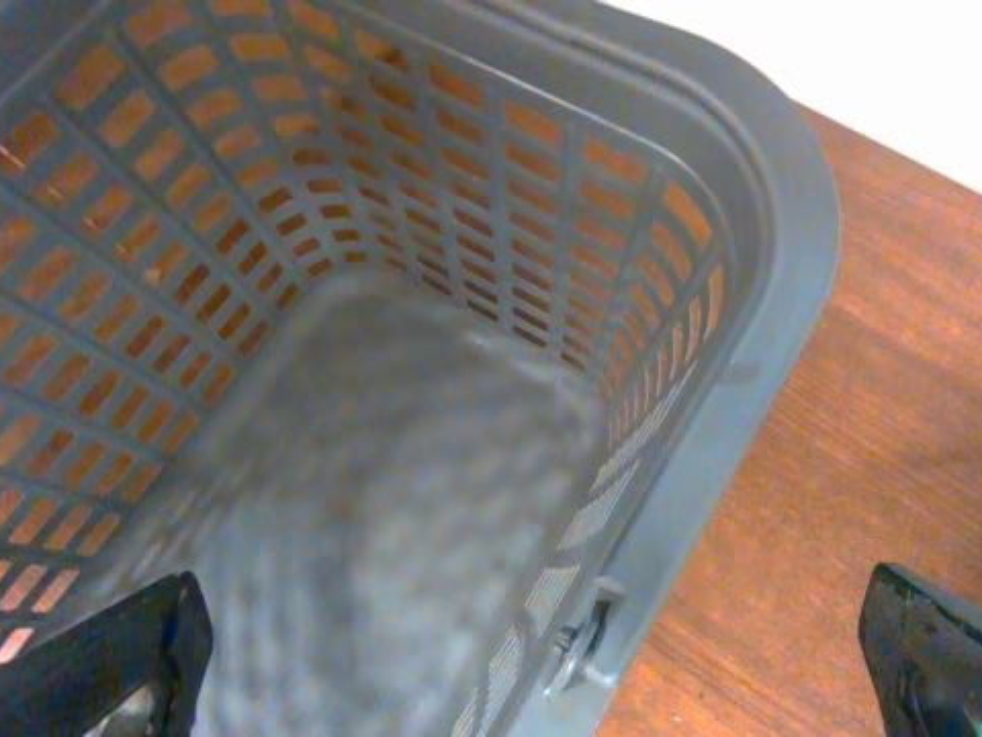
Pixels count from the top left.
**Gripper needs to go left or right to reach the grey basket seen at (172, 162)?**
left

**How far in the gripper's pointing direction does the grey basket lie beyond the fingertips in inches? A rough figure will do.**
10

